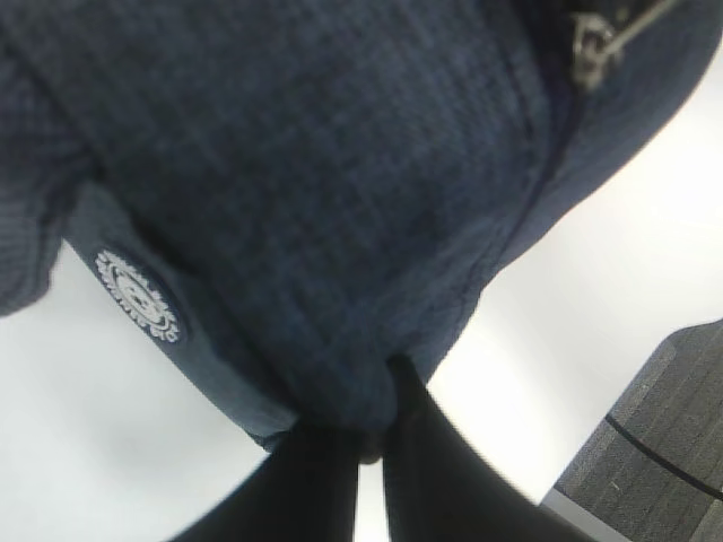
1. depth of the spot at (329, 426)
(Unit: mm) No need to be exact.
Approximately 89 mm.
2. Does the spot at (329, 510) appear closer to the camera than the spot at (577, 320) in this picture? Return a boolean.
True
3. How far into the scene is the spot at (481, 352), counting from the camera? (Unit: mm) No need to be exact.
Approximately 198 mm.
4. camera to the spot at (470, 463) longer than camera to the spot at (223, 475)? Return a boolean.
False
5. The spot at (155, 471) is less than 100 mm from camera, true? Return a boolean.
False
